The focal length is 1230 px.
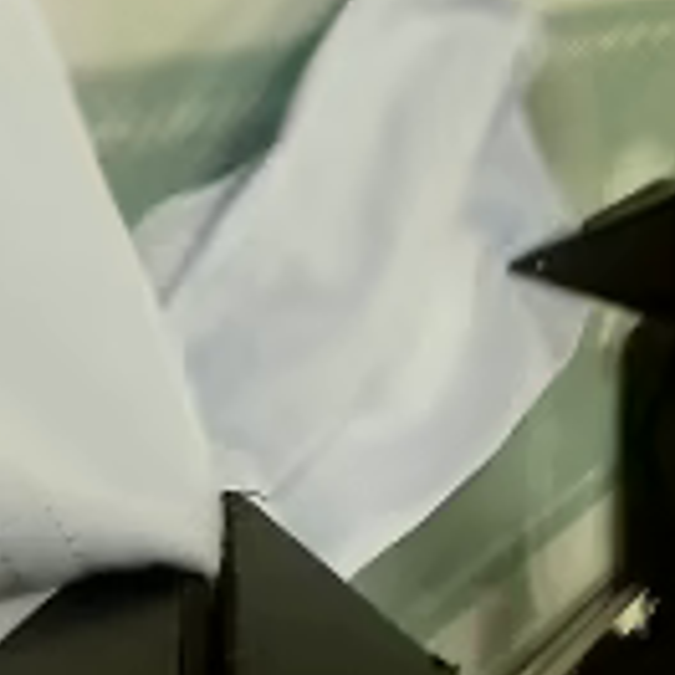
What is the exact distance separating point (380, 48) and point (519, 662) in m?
0.340

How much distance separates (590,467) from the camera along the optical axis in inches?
27.19

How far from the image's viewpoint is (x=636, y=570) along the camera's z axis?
29.03 inches

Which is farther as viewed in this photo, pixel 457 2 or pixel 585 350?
pixel 585 350

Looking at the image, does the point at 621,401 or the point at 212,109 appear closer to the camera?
the point at 212,109

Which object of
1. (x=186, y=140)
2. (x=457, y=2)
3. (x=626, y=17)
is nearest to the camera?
(x=186, y=140)

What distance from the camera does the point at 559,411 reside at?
65.3 cm

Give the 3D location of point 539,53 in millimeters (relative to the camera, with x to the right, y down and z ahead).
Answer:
(94, -133, 585)

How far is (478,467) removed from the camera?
1.855 feet

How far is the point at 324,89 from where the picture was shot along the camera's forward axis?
1.453ft

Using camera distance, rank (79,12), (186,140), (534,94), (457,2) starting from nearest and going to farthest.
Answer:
1. (79,12)
2. (186,140)
3. (457,2)
4. (534,94)

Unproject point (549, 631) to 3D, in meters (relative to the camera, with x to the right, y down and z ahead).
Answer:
(0.114, 0.158, 0.672)

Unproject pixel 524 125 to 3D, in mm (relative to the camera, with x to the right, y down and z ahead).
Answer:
(84, -97, 569)

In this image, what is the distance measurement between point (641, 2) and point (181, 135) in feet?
1.211

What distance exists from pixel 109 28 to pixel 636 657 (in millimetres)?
461

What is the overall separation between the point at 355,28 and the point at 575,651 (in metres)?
0.371

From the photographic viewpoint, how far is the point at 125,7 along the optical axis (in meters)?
0.362

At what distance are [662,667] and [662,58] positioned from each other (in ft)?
1.083

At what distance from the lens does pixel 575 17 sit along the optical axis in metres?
0.610

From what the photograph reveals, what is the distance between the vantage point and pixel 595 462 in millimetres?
694

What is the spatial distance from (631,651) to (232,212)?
386 mm

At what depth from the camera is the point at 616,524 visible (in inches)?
28.60

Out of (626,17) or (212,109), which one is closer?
(212,109)
